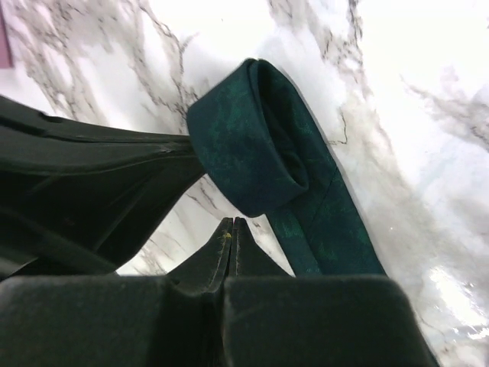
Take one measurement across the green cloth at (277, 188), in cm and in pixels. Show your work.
True size ≈ 5.2 cm
Edges: (242, 211), (331, 156)
Size in pixels = √((331 - 242)² + (211 - 156)²) = 105 px
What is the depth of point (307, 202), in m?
0.157
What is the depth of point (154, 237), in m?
0.246
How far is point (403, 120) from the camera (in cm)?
13.2
